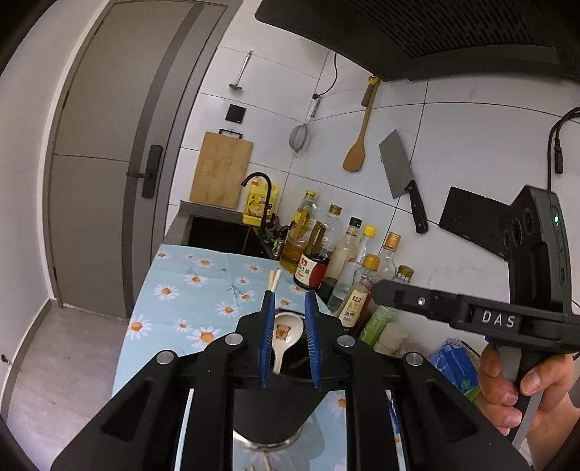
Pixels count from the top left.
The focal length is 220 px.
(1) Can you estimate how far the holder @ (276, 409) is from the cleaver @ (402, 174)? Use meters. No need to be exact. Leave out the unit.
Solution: 0.53
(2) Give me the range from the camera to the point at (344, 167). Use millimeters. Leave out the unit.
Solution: 705
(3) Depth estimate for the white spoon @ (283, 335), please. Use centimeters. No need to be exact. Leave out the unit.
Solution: 24
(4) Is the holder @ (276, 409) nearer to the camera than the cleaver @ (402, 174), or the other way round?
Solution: holder
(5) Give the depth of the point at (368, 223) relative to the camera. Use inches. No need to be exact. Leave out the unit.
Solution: 23
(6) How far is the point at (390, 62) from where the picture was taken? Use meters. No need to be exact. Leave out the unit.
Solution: 0.42
